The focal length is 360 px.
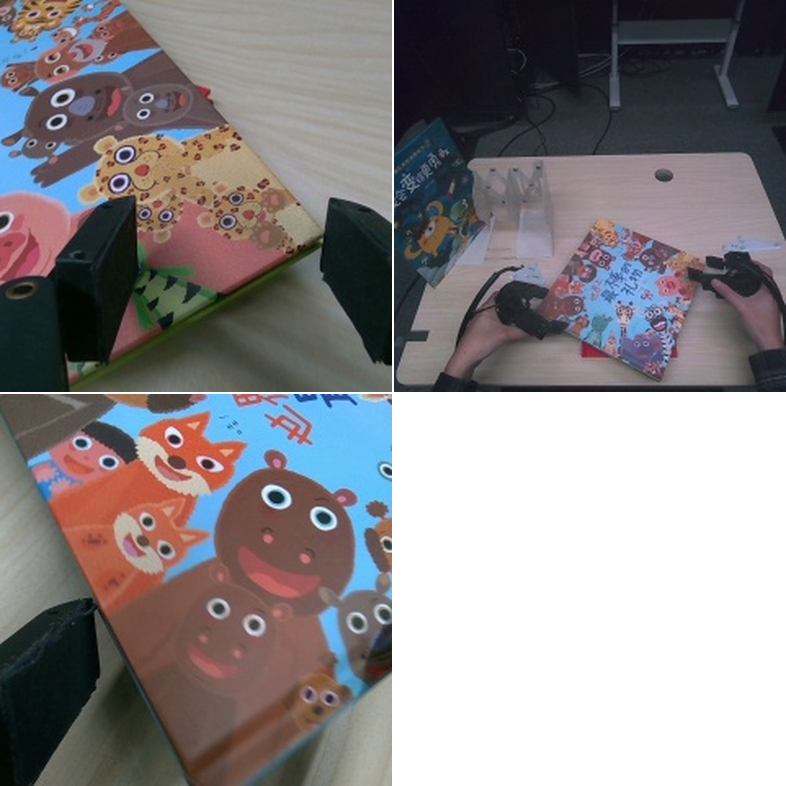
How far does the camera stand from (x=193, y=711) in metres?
0.08

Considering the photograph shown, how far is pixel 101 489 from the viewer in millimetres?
95

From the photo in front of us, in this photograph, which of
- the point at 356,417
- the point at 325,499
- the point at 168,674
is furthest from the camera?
the point at 356,417

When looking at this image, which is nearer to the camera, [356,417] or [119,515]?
[119,515]

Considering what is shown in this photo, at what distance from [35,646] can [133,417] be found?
74 mm

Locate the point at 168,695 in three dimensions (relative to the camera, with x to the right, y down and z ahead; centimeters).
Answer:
(-0.6, 2.3, 7.7)

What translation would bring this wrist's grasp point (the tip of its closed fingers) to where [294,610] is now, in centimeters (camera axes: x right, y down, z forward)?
(0.6, -0.2, -2.4)

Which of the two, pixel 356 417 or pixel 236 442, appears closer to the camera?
pixel 236 442

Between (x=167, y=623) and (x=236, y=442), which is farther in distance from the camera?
(x=236, y=442)

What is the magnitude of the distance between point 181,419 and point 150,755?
0.10m

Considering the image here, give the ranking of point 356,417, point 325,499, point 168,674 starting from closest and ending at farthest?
1. point 168,674
2. point 325,499
3. point 356,417

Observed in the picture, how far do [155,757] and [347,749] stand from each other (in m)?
0.06

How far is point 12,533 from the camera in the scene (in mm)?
125

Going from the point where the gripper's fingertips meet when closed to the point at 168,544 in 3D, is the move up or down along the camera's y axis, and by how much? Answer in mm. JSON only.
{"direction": "up", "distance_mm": 19}

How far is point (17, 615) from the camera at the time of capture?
4.55 inches

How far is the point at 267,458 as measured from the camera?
0.352ft

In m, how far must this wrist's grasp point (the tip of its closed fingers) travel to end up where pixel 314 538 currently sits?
0.03

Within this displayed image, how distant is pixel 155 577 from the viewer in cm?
8.7

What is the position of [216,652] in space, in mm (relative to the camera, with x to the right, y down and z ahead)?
(5, 14, 81)

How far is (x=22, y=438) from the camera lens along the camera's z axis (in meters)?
0.10

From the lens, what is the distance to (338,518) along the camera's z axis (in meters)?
0.10

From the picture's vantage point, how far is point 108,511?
9.2 centimetres

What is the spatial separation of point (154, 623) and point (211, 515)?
3.4 cm

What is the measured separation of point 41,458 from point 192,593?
54mm

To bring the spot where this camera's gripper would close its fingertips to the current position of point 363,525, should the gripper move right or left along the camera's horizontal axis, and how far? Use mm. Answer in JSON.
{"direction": "right", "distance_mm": 31}

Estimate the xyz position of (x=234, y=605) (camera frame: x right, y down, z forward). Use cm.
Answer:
(1.0, 0.4, 8.6)

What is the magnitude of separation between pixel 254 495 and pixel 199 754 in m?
0.07
